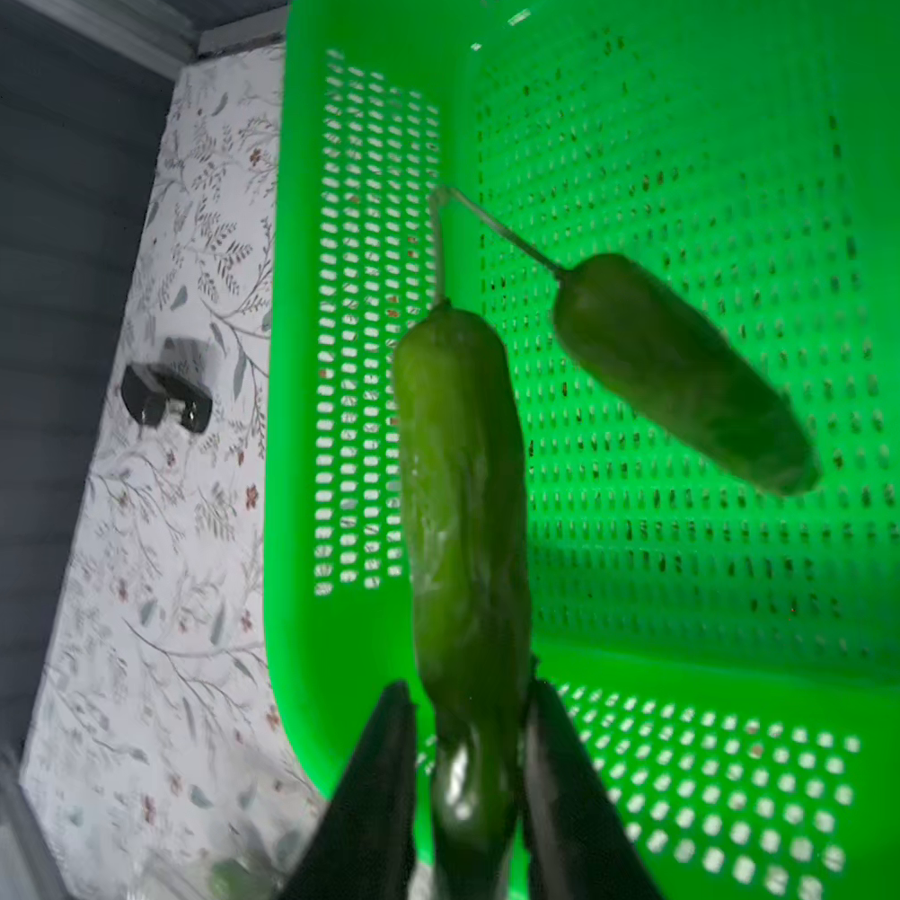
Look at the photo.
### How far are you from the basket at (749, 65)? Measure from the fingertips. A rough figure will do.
0.25 m

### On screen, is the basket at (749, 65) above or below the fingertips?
above

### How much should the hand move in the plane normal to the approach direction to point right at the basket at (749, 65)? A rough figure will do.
right: 0.11 m, then up: 0.08 m

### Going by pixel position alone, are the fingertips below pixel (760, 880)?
no

